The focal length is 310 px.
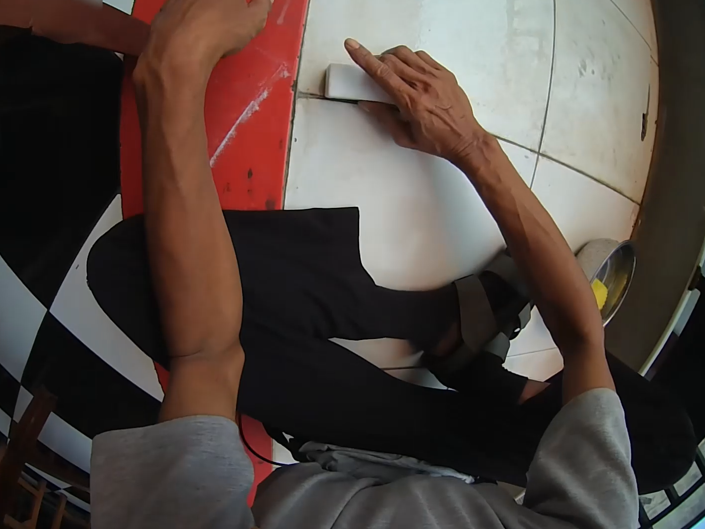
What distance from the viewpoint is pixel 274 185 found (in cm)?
31.9

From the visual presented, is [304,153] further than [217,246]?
Yes

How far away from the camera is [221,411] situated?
0.198 m

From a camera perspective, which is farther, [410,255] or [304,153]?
[410,255]

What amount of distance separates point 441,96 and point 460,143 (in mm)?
52

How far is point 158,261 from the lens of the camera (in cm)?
18.6

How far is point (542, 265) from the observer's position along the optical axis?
273 millimetres

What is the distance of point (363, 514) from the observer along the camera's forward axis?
0.183m

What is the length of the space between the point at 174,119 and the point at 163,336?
0.555 feet

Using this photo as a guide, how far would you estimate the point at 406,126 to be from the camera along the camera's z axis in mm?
286

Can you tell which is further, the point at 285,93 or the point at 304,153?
the point at 304,153

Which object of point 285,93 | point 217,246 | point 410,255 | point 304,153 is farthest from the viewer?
point 410,255

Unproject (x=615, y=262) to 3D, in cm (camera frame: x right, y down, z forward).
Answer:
(56.8, -0.4, 47.8)

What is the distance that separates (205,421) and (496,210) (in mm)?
323

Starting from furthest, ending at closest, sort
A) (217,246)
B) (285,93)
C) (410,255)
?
(410,255), (285,93), (217,246)

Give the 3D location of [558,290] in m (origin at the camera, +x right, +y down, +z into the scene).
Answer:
(0.214, 0.027, 0.265)

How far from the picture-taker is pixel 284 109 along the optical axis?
0.282m

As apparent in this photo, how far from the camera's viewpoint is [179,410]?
0.591 ft

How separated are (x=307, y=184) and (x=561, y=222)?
421mm

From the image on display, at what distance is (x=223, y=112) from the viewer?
270 mm

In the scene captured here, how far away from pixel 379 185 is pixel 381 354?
0.267 meters

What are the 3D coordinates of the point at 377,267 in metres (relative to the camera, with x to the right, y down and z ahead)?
(0.032, 0.004, 0.387)

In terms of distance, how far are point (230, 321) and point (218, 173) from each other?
162mm
